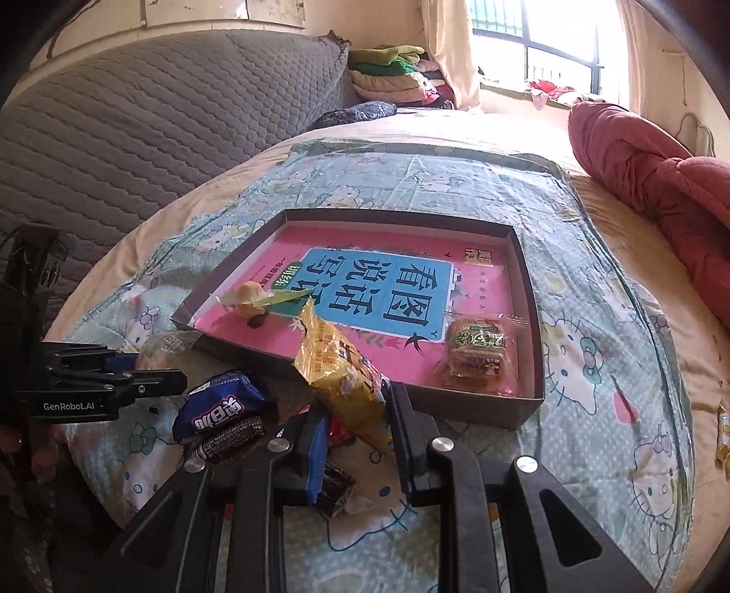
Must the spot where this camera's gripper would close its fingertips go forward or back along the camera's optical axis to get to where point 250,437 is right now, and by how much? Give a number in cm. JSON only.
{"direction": "forward", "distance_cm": 2.1}

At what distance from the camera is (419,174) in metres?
0.478

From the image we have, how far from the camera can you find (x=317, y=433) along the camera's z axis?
8.7 centimetres

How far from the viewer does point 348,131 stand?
32.46 inches

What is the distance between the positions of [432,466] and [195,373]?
0.217 metres

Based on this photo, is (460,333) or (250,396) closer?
(250,396)

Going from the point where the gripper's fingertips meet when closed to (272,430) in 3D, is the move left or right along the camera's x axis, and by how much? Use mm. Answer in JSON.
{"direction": "left", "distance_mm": 55}

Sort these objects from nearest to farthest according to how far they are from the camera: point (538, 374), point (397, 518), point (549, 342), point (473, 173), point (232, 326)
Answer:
point (397, 518) < point (538, 374) < point (549, 342) < point (232, 326) < point (473, 173)

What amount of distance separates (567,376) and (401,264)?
0.195 m

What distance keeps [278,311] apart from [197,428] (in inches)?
5.37

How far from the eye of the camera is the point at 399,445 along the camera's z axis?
0.082 m

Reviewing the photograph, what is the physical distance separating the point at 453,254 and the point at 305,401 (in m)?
0.219

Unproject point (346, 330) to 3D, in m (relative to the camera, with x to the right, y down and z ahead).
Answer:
(-0.013, 0.009, 0.229)

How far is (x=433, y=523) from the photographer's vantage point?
0.124 meters

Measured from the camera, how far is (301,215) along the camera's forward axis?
36.0 centimetres

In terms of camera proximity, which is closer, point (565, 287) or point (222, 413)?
point (222, 413)

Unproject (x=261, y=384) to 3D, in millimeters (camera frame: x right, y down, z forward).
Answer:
(-68, 44, 180)

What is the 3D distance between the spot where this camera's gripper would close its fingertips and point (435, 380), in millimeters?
78

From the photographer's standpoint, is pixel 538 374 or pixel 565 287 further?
pixel 565 287

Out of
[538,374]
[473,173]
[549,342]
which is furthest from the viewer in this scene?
[473,173]

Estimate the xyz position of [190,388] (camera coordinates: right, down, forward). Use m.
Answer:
(-0.145, 0.059, 0.201)

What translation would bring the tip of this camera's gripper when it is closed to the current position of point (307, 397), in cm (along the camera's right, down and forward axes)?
(-3.9, 1.9, 6.3)

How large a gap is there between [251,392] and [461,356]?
5.17 inches

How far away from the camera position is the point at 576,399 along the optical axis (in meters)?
0.162

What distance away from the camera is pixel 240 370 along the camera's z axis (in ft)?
0.618

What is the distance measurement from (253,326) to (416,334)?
14.4cm

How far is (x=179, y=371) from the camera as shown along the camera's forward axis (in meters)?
0.168
